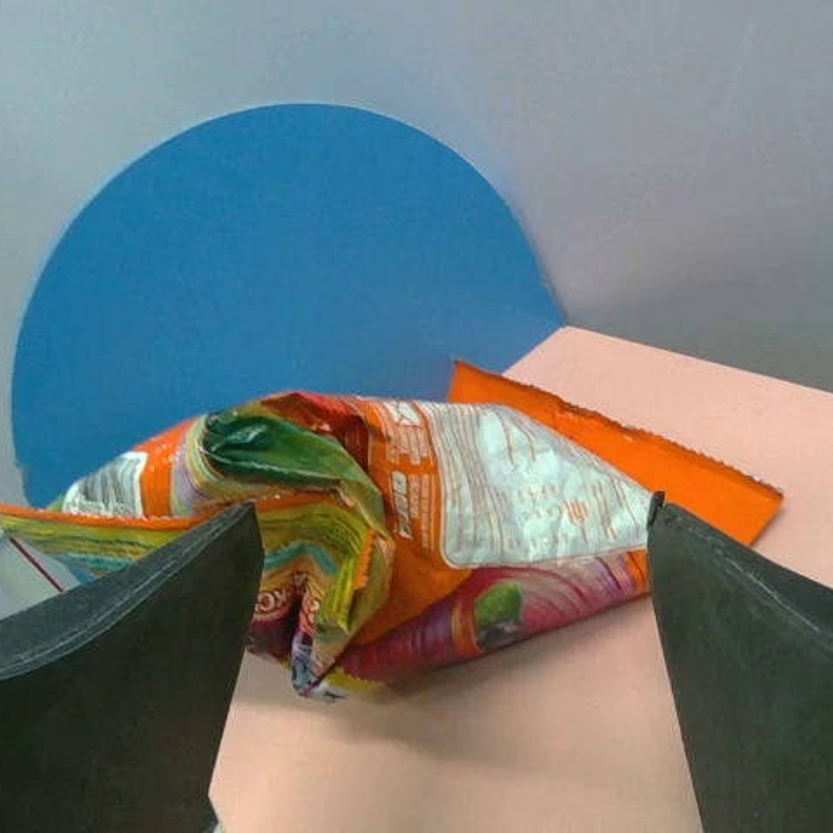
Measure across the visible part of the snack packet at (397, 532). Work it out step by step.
Physical span ≈ 6.6 cm
Endpoints: (359, 398), (435, 665)
Span in pixels = √((435 - 359)² + (665 - 398)²) = 278 px
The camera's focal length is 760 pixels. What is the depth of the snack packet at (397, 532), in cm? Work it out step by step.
Distance = focal length · physical span / span in pixels = 760 · 6.6 / 278 = 18.0 cm
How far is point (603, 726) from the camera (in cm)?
16.7
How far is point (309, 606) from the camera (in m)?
0.175
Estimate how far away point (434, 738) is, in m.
0.183
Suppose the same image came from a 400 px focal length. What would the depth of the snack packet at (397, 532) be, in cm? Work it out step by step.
Distance = focal length · physical span / span in pixels = 400 · 6.6 / 278 = 9.5 cm
